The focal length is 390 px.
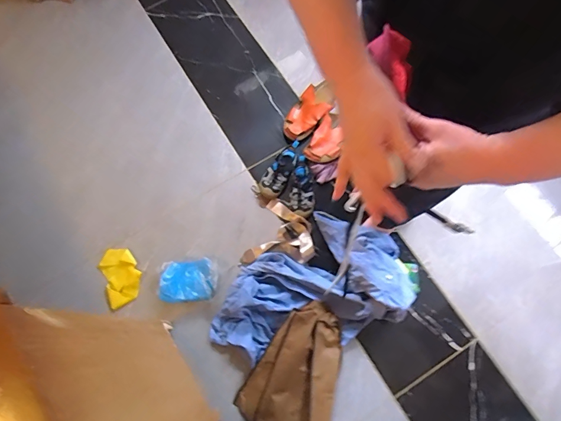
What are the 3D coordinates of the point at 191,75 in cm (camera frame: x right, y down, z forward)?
(-32.9, -50.3, 145.3)

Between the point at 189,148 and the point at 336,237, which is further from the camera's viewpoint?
the point at 189,148

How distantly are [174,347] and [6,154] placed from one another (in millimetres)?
954

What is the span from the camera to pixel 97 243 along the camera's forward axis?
1224mm

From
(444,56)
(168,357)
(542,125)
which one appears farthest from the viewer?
(168,357)

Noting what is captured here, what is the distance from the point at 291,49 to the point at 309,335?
101.6cm

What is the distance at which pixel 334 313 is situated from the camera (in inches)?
43.81

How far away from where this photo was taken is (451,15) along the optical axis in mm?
536

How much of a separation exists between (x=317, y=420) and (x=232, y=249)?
533mm

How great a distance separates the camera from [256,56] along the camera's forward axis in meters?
1.47

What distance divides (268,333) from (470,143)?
2.788 feet

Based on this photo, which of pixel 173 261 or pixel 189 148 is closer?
pixel 173 261

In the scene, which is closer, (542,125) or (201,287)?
(542,125)

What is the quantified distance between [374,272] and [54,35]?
59.15 inches

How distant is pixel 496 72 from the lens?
55.0cm

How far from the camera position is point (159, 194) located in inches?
50.71

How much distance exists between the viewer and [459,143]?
404mm

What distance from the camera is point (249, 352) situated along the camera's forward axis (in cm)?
108.4

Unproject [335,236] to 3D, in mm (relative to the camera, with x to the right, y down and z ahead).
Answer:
(164, 79, 1147)

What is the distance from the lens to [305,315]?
1.07 meters

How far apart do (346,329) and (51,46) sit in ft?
4.98

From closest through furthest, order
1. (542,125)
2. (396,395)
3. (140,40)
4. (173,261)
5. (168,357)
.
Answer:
(542,125) < (168,357) < (396,395) < (173,261) < (140,40)

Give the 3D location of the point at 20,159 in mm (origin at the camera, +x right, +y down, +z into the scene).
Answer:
(-902, -177, 1373)
